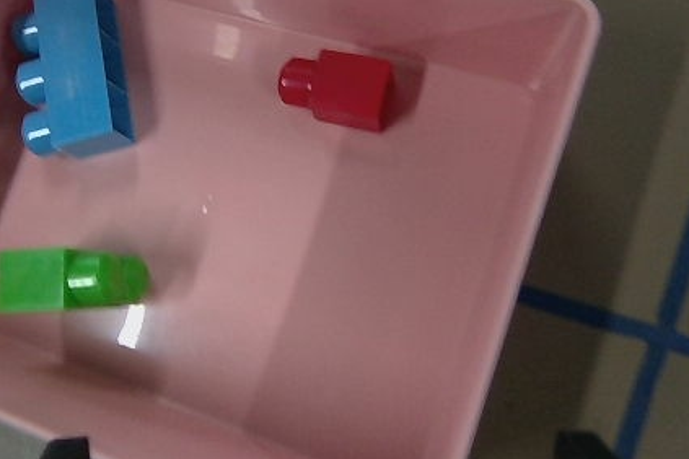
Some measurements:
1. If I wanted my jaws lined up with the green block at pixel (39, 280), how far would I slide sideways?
Left: 12.6cm.
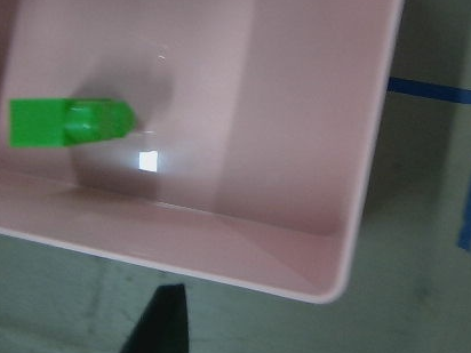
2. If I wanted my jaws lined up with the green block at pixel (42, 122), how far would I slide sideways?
Left: 17.6cm.
